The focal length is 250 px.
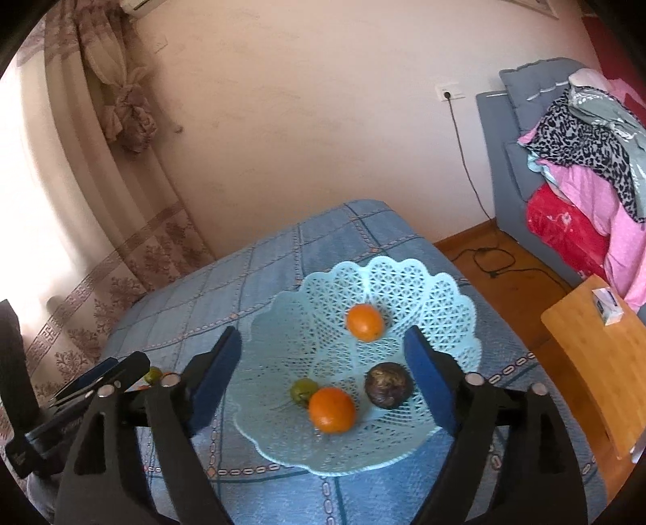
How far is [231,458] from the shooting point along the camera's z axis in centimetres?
18.6

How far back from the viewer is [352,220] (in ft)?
1.586

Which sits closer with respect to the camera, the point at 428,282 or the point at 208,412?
the point at 208,412

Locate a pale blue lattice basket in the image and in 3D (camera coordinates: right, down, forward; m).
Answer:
(404,267), at (0.085, 0.002, 0.241)

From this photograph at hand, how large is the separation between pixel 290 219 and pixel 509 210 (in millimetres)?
1291

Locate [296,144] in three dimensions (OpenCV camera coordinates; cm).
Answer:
(-10.8, -57.2, 107.6)

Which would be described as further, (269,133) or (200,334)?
(269,133)

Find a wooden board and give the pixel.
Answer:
[598,364]

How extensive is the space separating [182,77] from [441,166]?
144.2cm

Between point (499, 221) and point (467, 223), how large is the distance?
0.802 ft

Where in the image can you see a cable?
(494, 274)

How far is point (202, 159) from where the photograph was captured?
1.061 metres

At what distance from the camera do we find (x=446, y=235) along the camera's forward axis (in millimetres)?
1375

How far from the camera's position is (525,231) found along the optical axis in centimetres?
104.7

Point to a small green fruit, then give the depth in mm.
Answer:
[304,391], 198 mm

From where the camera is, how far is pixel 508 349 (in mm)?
167

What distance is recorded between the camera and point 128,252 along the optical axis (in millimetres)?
718

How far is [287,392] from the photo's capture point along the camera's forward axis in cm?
21.6

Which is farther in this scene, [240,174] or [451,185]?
[451,185]

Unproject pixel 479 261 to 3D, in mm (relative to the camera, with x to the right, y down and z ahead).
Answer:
(915, -23, 1219)

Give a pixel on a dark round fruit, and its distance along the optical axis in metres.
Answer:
(389, 385), 0.170 metres

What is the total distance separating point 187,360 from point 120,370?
0.806 feet
